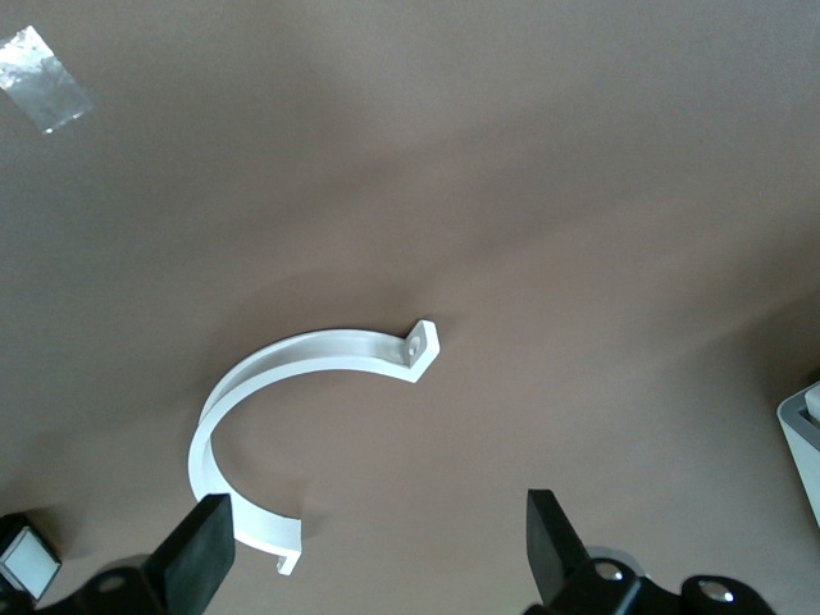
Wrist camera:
Is the target, the white curved bracket at pixel column 276, row 372, left or right of where the fingers are? Answer in a sentence. To bring the tool in line with the white curved bracket at pixel column 276, row 372, nudge it left.
How far forward is the white curved bracket at pixel column 276, row 372, measured from the fingertips along where the gripper points? [mm] Answer in a sentence. Along the tool axis, the white curved bracket at pixel column 276, row 372 sits beyond the tool tip by 80 millimeters.
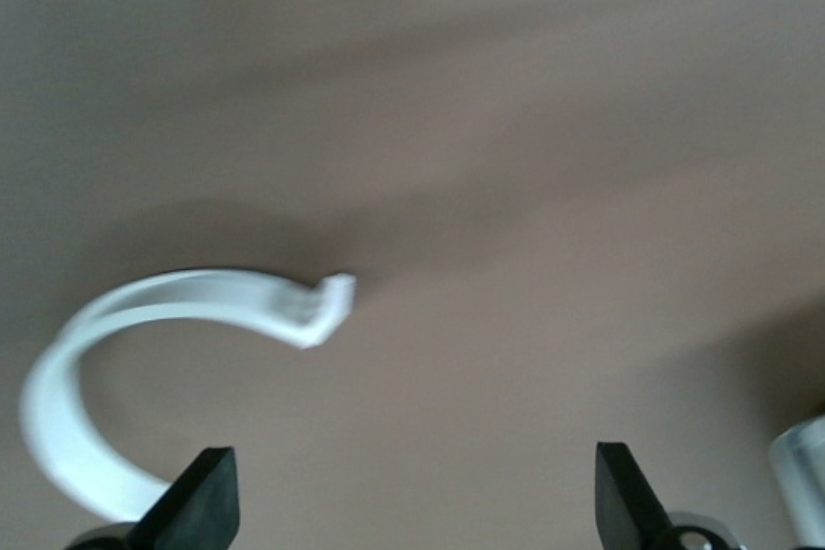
Is the target, the curved white strip at pixel column 58, row 396, left or right of where the fingers are? Answer in a sentence. To bring the tool in line with the curved white strip at pixel column 58, row 396, nudge it left.
How far forward is the curved white strip at pixel column 58, row 396, measured from the fingertips along where the gripper points? [mm] Answer in a sentence. Along the tool axis, the curved white strip at pixel column 58, row 396 sits beyond the tool tip by 114 millimeters.
